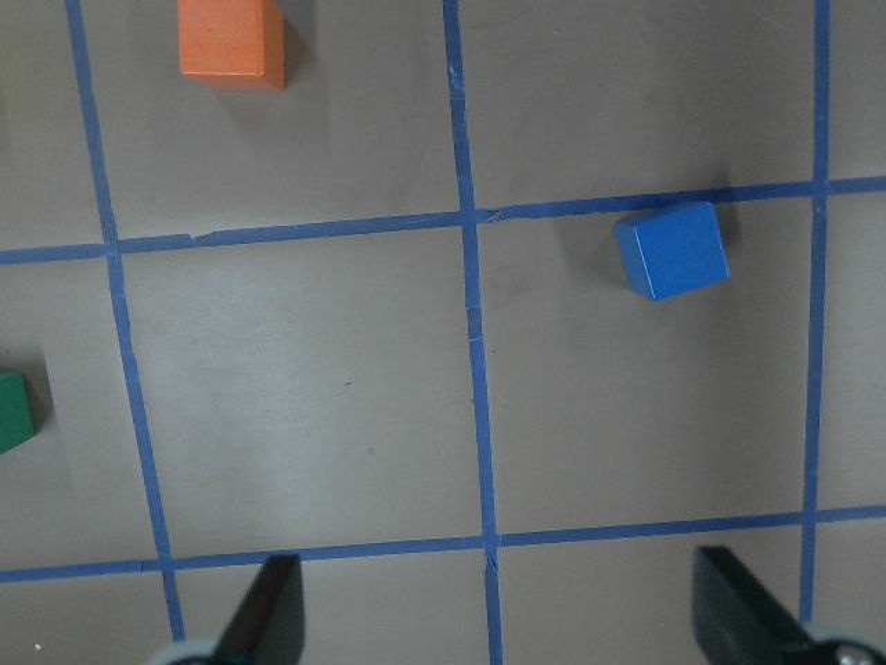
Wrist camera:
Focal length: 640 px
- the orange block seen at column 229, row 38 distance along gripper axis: 0.226 m.
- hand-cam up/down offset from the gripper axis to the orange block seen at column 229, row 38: 0.204 m up.
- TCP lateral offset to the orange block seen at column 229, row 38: 0.137 m to the left.
